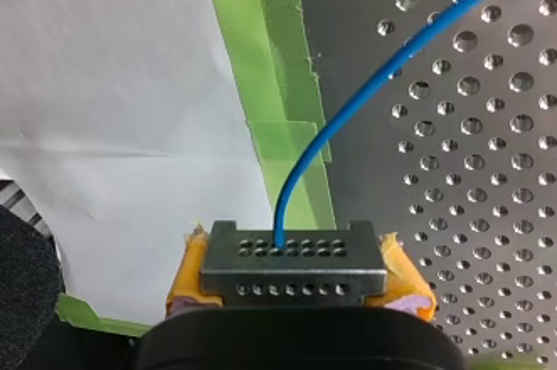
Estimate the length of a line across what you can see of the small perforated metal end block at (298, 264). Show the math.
Actual size ≈ 4.0 cm
Endpoints: (204, 264), (382, 264)
Apparent size = 382 − 204 = 178 px
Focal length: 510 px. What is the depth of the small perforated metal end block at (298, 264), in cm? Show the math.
Distance = focal length × actual size ÷ apparent size = 510 × 4.0 ÷ 178 = 11.5 cm
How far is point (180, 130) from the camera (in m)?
0.296
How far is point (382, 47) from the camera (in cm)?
21.7
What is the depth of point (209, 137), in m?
0.290
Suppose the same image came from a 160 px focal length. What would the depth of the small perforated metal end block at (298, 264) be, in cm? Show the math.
Distance = focal length × actual size ÷ apparent size = 160 × 4.0 ÷ 178 = 3.6 cm
